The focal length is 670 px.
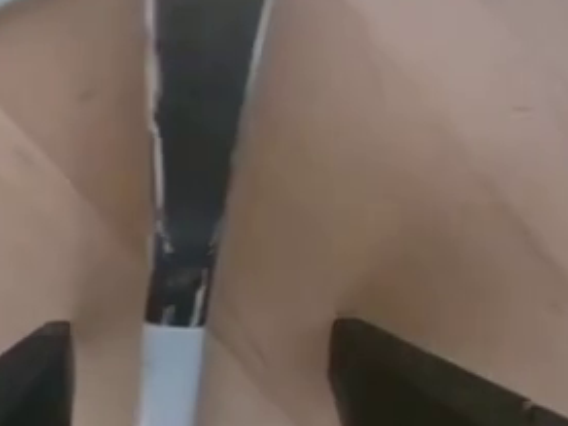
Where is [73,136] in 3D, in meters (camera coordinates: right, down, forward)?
(-0.030, -0.011, 0.092)

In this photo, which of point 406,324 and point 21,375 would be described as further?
point 406,324

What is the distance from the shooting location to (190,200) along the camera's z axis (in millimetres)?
90

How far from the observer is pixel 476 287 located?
0.341ft

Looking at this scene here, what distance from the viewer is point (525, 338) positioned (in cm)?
10.7

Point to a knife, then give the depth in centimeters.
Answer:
[194,143], 8.9 centimeters

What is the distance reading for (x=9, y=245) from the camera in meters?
0.09

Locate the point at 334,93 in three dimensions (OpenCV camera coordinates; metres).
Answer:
(0.006, -0.016, 0.096)

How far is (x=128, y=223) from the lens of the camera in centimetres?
9.6

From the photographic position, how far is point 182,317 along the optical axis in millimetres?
94

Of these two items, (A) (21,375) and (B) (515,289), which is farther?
(B) (515,289)

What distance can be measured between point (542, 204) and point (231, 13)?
0.05 metres

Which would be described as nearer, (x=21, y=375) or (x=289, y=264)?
(x=21, y=375)

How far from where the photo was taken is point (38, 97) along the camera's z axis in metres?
0.09

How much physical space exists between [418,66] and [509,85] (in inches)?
0.49

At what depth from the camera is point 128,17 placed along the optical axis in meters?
0.09

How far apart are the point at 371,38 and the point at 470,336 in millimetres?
46
